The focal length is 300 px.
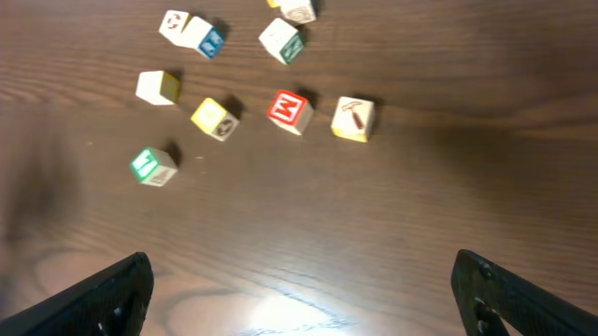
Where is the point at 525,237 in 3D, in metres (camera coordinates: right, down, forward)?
(0.183, 0.057, 0.239)

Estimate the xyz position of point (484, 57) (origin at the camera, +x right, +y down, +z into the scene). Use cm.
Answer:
(17.2, -10.0, 27.4)

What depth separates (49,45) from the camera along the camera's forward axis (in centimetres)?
45.3

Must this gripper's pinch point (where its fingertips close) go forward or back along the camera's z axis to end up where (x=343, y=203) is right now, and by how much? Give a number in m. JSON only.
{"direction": "forward", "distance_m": 0.191}

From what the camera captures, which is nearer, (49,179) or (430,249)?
(430,249)

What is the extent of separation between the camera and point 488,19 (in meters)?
0.280

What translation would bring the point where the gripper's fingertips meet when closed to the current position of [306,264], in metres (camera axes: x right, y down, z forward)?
(0.009, 0.057, 0.190)

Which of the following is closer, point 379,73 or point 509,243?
point 509,243

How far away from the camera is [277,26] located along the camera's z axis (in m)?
0.309

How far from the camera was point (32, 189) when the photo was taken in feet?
1.330

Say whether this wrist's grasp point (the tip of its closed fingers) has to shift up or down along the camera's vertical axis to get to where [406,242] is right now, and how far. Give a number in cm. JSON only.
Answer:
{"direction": "down", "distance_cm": 3.1}

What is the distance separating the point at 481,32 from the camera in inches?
11.01

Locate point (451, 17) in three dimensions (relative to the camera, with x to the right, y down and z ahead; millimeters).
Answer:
(150, -145, 290)

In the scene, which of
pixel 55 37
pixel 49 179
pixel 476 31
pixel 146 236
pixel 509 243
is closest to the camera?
pixel 509 243

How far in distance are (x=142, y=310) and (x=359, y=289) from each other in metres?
0.215

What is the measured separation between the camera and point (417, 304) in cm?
25.2

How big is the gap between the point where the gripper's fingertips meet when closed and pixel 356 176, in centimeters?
20.2

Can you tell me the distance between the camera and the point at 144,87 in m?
0.342

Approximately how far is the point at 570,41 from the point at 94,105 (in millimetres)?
525

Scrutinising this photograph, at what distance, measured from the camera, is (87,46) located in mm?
429

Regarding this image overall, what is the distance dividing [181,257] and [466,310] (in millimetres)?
297

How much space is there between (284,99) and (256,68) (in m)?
0.077

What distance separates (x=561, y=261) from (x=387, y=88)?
0.652 feet

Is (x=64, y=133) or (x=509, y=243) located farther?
(x=64, y=133)

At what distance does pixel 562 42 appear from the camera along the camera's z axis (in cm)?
25.9

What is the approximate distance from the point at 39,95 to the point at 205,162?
0.307 meters

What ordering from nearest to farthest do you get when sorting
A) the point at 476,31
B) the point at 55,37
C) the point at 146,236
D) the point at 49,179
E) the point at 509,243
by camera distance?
the point at 509,243, the point at 476,31, the point at 146,236, the point at 49,179, the point at 55,37
